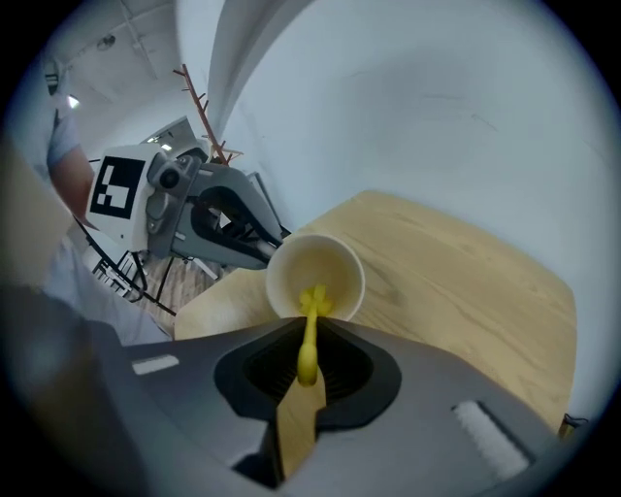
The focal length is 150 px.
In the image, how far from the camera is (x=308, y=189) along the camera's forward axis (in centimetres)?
73.1

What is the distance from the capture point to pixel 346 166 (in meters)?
0.438

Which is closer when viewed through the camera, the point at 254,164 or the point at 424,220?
the point at 424,220

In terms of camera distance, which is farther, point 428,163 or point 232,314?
point 428,163

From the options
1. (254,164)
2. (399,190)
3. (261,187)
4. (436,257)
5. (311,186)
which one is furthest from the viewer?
(261,187)

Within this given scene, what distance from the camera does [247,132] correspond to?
0.887m

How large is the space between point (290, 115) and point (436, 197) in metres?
0.589

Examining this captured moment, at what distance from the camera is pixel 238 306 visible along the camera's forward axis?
22.0 cm

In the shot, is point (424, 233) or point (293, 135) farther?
point (293, 135)

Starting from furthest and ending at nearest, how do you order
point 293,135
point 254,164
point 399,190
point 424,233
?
point 254,164, point 293,135, point 399,190, point 424,233

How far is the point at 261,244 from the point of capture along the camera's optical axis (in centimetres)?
13.1

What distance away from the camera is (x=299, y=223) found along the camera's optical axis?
1.150m

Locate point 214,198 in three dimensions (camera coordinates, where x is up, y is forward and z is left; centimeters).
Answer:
(4.8, 12.8, 9.8)

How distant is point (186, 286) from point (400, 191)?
2119 mm

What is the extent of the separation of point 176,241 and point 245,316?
5.93 inches

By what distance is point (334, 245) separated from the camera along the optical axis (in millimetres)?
118

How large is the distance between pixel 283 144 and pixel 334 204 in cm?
40.6

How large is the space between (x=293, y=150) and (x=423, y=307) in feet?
2.419

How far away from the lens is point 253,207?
125 mm

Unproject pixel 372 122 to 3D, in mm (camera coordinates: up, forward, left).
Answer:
(301, 280, -147)

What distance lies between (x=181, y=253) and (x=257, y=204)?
88 mm

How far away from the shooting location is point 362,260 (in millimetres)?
234

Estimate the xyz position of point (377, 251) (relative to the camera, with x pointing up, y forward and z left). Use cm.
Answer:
(-1.0, 23.8, -11.3)
